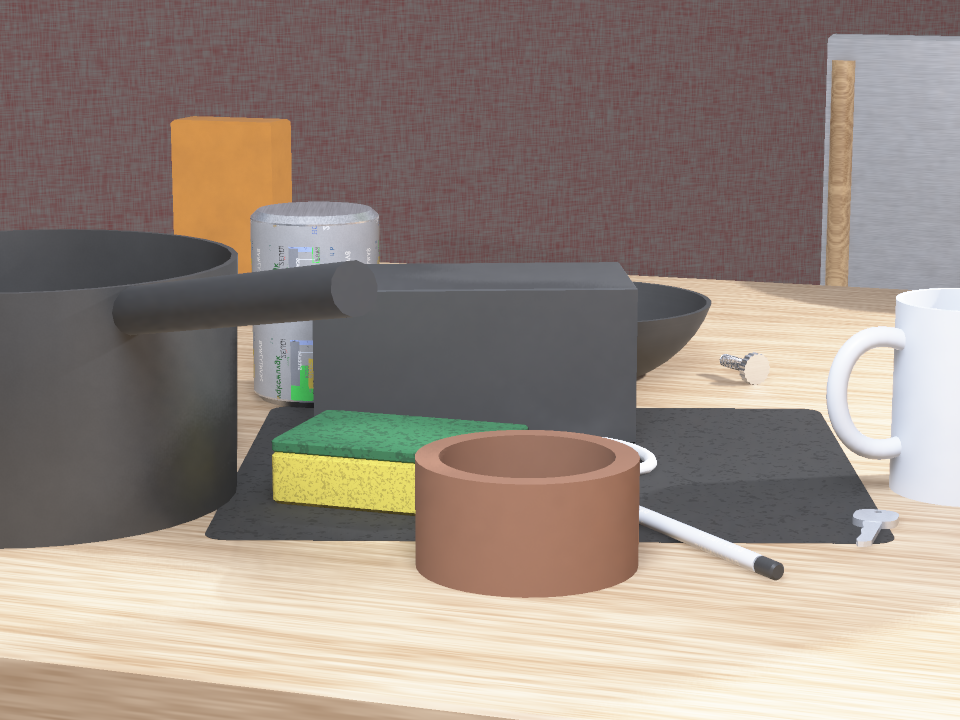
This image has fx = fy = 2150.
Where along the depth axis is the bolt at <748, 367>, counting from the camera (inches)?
approximately 50.6 inches

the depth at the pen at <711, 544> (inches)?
approximately 37.0 inches

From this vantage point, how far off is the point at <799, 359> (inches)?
approximately 53.8 inches

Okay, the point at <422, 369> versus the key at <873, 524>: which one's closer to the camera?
the key at <873, 524>

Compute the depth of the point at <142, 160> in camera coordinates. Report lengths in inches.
approximately 182.8 inches

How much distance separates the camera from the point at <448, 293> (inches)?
approximately 44.3 inches

